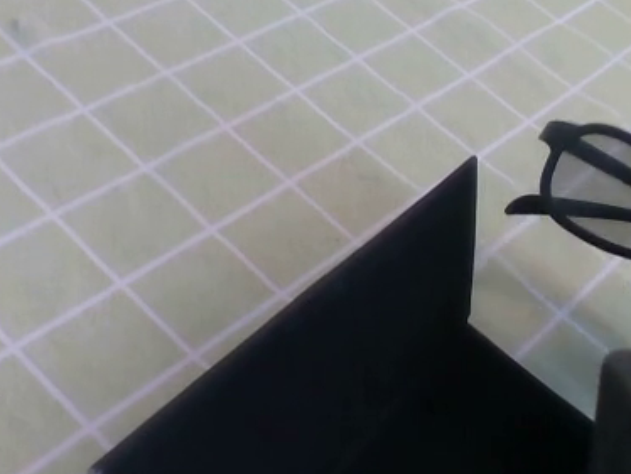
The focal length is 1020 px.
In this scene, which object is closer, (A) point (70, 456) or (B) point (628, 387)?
(B) point (628, 387)

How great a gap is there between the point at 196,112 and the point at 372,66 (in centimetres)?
10.4

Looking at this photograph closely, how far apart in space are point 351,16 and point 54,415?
28.3 cm

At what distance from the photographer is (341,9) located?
0.53 meters

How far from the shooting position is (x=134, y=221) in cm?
39.3

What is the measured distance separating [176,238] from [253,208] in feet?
0.13

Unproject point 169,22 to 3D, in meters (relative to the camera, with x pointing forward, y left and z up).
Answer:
(0.485, 0.070, 0.103)

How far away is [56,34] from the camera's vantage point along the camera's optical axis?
46.0cm

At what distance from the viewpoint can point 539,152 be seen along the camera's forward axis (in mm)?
498

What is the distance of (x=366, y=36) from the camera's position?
52.0 centimetres

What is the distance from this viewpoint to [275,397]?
0.917ft

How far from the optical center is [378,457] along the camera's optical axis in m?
0.34

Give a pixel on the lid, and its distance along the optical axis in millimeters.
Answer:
(333, 436), 316 millimeters

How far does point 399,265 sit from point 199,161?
13.9 cm

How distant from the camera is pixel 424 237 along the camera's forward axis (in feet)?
1.06

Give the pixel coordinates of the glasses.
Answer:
[620, 208]

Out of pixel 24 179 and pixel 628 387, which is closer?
pixel 628 387

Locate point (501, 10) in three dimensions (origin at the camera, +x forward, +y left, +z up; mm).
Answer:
(573, -104, 127)

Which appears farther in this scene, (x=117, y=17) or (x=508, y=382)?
(x=117, y=17)
